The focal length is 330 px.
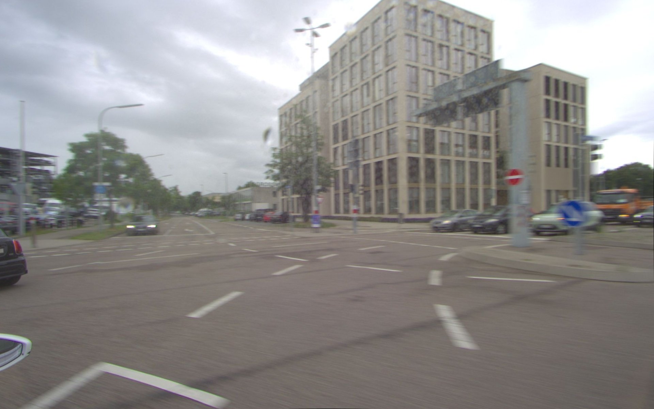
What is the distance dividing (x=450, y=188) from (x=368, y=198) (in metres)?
10.7

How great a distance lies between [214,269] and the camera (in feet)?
27.7

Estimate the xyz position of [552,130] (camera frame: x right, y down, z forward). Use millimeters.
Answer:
(36551, -12588, 54254)

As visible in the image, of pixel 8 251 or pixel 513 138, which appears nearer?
pixel 8 251

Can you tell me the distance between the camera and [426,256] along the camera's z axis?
32.9ft

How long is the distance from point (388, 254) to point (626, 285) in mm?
5758

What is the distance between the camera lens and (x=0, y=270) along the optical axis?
19.8 ft

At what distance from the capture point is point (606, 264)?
8571mm

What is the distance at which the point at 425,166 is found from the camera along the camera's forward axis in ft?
136

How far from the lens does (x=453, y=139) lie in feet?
142

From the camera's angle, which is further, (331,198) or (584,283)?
(331,198)

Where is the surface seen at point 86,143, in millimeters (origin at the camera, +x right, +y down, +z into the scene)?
(-18945, -5074, 26257)

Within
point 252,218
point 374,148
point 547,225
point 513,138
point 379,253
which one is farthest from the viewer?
point 513,138

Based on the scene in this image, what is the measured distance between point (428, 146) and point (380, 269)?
36.2 meters

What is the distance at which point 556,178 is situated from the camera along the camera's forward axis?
2171 inches

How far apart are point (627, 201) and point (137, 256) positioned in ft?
104

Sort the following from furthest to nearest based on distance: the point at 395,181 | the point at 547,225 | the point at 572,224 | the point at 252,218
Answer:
1. the point at 252,218
2. the point at 395,181
3. the point at 547,225
4. the point at 572,224

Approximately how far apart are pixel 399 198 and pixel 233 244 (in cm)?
2764

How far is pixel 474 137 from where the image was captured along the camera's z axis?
45702 millimetres

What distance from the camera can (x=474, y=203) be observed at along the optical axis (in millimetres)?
45489

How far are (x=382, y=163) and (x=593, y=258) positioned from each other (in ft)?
113

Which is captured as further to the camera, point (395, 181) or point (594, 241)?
point (395, 181)

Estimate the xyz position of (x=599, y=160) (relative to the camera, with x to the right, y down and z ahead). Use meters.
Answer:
(7.80, -1.38, 9.59)
